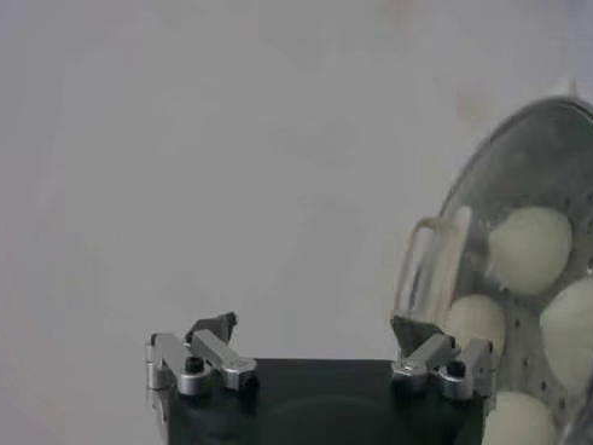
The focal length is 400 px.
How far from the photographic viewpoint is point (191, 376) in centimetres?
14.4

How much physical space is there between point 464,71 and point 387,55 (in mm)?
135

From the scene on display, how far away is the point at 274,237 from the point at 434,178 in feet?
0.921

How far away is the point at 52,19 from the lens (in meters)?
0.630

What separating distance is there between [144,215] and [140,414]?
310 millimetres

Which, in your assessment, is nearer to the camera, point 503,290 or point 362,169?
point 503,290

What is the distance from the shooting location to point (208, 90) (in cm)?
63.9

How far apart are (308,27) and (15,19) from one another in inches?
18.27

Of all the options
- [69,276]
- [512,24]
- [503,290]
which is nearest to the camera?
[503,290]

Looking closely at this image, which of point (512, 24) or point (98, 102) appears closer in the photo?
point (98, 102)

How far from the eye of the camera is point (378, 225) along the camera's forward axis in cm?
65.6

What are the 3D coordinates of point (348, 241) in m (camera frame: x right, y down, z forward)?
(0.085, 0.031, 0.652)

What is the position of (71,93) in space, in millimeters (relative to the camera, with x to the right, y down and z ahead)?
(-357, -204, 629)

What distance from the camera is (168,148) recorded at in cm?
63.2

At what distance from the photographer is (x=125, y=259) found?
632mm

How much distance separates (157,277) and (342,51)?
47.5 cm

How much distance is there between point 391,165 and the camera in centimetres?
65.7

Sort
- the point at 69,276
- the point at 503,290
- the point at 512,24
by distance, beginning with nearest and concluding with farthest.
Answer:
1. the point at 503,290
2. the point at 69,276
3. the point at 512,24

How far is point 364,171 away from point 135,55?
414mm

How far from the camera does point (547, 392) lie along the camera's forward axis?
1.020ft

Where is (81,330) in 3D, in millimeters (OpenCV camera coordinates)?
(-339, 170, 624)

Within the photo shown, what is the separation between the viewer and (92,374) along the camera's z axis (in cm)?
62.0
